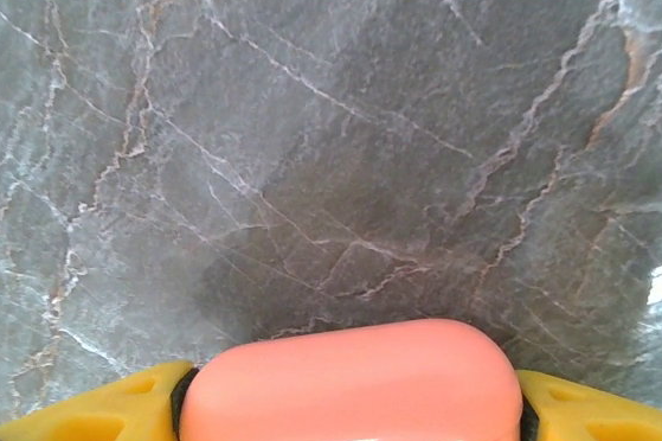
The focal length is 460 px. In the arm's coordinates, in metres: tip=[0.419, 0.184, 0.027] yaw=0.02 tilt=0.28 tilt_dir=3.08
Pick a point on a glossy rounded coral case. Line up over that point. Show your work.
Glossy rounded coral case: pixel (353, 411)
Spot straight below the gripper: (359, 390)
Gap right in the picture ≈ 0.004 m
Gap up in the picture ≈ 0.014 m, ignoring height (the point only appears below the landing spot because of the viewpoint)
Picture right, in the arm's axes = (cos(yaw), sin(yaw)) = (cos(0.02), sin(0.02)) = (1.000, 0.020)
Picture up, in the arm's axes = (-sin(yaw), cos(yaw)) = (-0.020, 1.000)
Move = gap right · picture right + gap up · picture up = 0.004 · (1.000, 0.020) + 0.014 · (-0.020, 1.000) = (0.004, 0.014) m
Goal = tip + move = (0.419, 0.184) + (0.004, 0.014) = (0.423, 0.198) m
Distance to move = √(0.004² + 0.014²) = 0.015 m
Lined up to begin with (within 0.02 m)? 0.015 < 0.02, so yes
